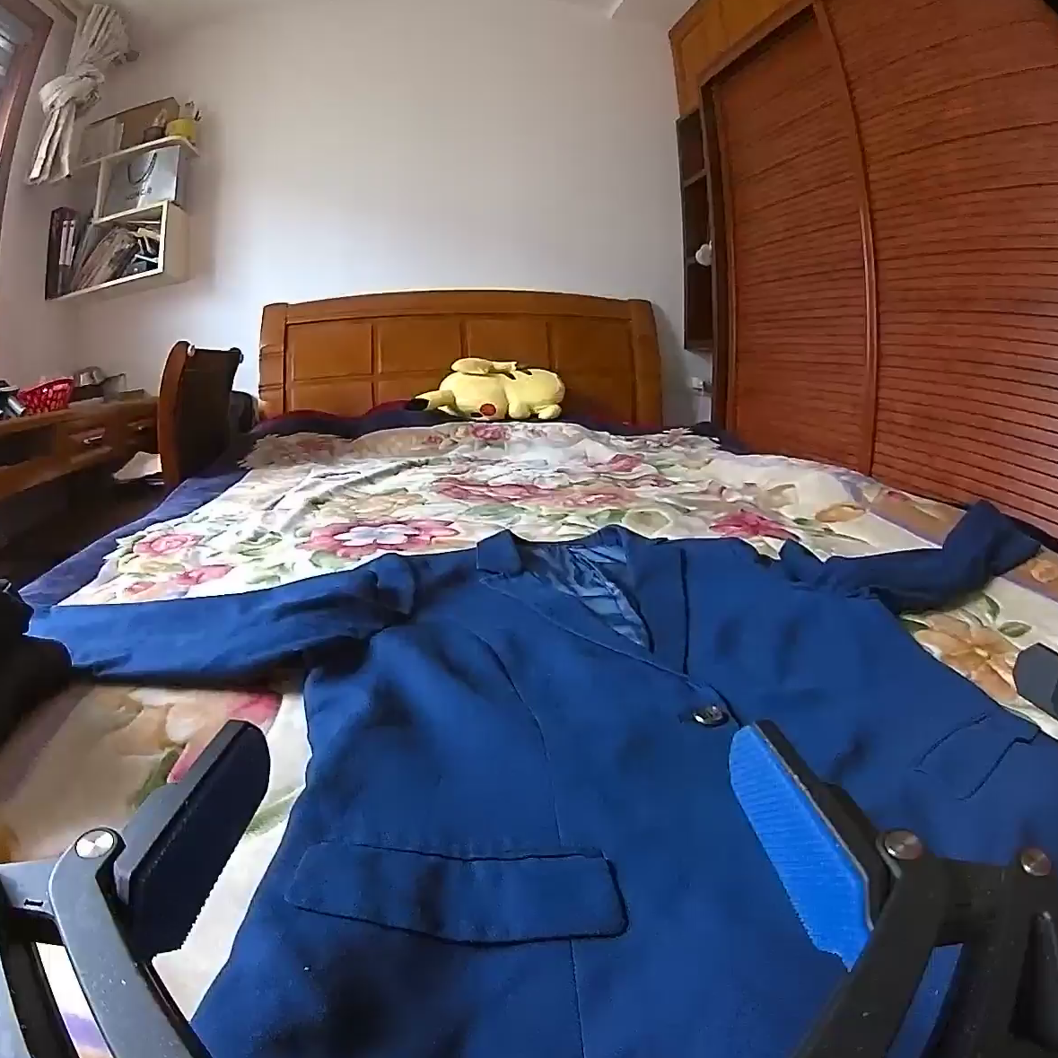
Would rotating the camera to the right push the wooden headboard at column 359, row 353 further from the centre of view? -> Yes.
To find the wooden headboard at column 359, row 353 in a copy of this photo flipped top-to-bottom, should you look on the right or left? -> Left.
